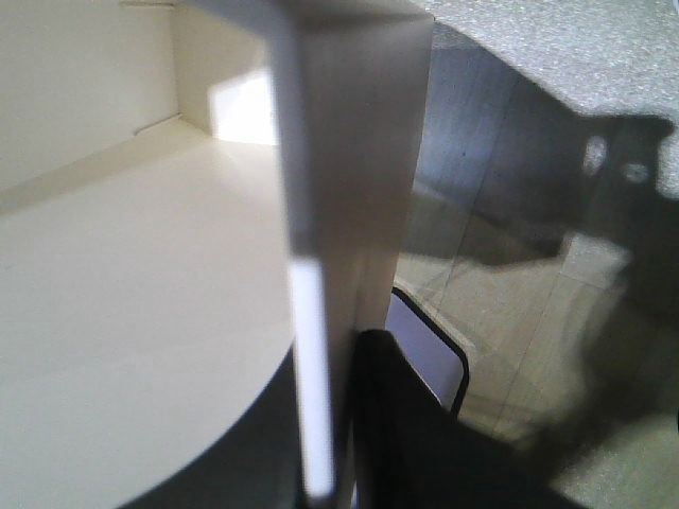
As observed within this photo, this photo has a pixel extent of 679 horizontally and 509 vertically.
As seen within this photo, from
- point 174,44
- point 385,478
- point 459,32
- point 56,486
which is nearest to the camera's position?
point 385,478

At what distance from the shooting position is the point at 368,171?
13.2 centimetres

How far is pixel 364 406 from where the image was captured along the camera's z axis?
0.087m

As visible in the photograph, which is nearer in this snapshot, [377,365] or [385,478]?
[385,478]

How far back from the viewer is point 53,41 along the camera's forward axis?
0.382 m

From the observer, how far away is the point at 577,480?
28.12 inches

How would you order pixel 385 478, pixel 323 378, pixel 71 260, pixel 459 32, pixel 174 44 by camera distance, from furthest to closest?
pixel 459 32, pixel 174 44, pixel 71 260, pixel 323 378, pixel 385 478

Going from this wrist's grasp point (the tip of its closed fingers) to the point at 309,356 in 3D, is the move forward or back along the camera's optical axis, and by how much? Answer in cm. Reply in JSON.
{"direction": "back", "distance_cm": 2.9}

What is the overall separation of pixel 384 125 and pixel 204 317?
0.168 meters

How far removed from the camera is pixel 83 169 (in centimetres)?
43.5

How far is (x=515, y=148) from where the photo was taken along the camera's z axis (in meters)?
0.703

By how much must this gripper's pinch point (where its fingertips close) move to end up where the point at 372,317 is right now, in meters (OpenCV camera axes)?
(0.009, -0.007, 0.029)

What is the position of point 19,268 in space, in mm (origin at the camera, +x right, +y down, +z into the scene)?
(-183, 18, 298)

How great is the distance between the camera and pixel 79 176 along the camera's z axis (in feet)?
1.386

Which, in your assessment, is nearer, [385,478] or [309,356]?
[385,478]

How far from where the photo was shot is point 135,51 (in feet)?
1.576

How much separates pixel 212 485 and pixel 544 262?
2.233ft

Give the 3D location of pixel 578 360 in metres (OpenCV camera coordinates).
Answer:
(0.307, 0.160, 0.685)

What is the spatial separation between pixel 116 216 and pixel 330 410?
335 millimetres

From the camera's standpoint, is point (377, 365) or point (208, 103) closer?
point (377, 365)

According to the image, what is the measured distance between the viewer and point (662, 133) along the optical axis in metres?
0.594

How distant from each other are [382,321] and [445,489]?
0.118 metres

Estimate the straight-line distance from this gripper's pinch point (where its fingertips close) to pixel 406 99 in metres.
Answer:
0.119

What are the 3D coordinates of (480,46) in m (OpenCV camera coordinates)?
(0.178, -0.248, 0.680)

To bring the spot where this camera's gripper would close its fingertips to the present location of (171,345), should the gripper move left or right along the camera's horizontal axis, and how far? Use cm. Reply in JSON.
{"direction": "left", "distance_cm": 8.4}

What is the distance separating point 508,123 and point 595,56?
126mm

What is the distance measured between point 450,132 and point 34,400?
0.621 m
